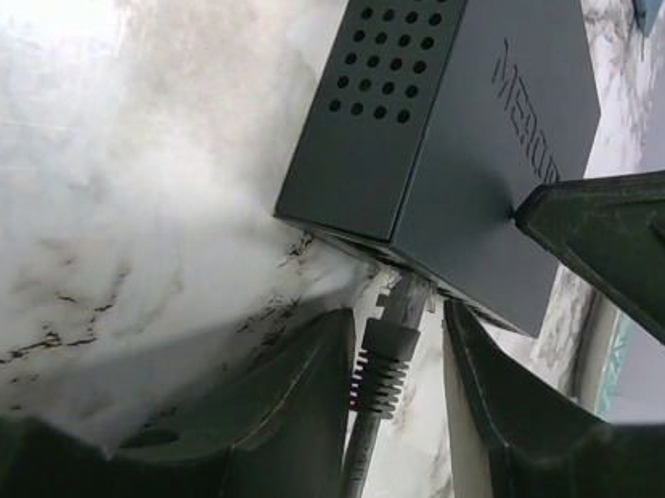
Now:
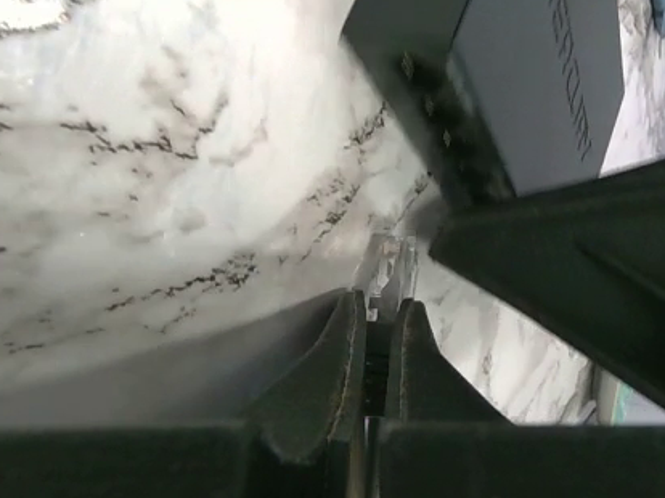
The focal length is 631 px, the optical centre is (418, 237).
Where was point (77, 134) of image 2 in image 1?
out of view
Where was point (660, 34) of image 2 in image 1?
[644, 34]
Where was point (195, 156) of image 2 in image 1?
[90, 339]
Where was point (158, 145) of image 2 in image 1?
[40, 344]
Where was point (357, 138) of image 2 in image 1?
[295, 251]
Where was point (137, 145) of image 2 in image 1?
[12, 354]
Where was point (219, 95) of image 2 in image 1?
[116, 266]
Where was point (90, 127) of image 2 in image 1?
out of view
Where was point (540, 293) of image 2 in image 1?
moved
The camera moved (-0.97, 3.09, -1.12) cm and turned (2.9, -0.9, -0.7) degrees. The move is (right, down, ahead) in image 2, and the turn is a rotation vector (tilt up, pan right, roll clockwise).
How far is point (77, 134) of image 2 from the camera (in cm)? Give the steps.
Match in image 1: out of view, so can't triangulate
Depth by eye ≈ 8.0 cm
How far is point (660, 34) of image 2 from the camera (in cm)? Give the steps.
Match in image 1: (644, 34)
Lens distortion: small
Corrected for the turn = (644, 34) rotated by (-2.9, 0.9, 0.7) degrees = (654, 70)
Disparity in y = 70 - 34 = 36 px
Pixels from centre = 70 - 237 = -167 px
Depth = (focal length × move down - pixels from centre × move ahead) / disparity = (631 × 3.09 - (-167) × (-1.12)) / 36 = (1949.79 - 187.04) / 36 = 1762.75 / 36 = 49.0 cm
